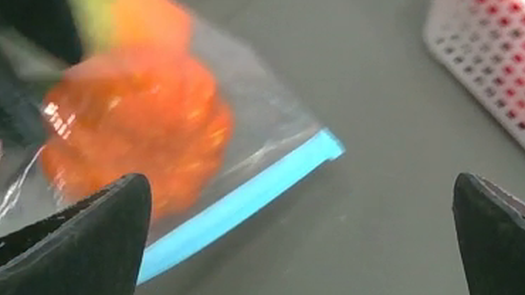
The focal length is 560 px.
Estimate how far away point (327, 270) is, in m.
0.28
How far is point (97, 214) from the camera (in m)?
0.11
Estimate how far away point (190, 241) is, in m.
0.23
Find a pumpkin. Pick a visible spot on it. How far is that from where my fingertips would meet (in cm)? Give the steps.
Where the fingertips would meet: pixel (300, 185), depth ~ 14.9 cm
Pumpkin: pixel (136, 108), depth ~ 21.6 cm
Ahead = object depth - fingertip depth = 21.6 - 14.9 = 6.7 cm
Right of the fingertips ~ -6.6 cm
Down from the fingertips ~ -2.1 cm
Straight-line distance = sqrt(ahead**2 + right**2 + down**2) = sqrt(6.7**2 + (-6.6)**2 + (-2.1)**2) = 9.6 cm
